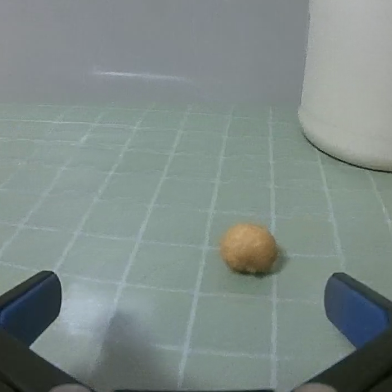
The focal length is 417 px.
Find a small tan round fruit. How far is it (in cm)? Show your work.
Location: (249, 249)
Edge pixels: (219, 249), (280, 249)
Size in pixels = 280 - 219 = 61 px
True size: about 3.1 cm
Depth = focal length * true size / size in pixels = 417 * 3.1 / 61 = 21.2 cm
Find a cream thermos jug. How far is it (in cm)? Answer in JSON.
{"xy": [383, 22], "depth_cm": 24.4}
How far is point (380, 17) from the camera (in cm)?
24.3
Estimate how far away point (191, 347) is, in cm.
17.0
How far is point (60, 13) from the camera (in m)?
0.416
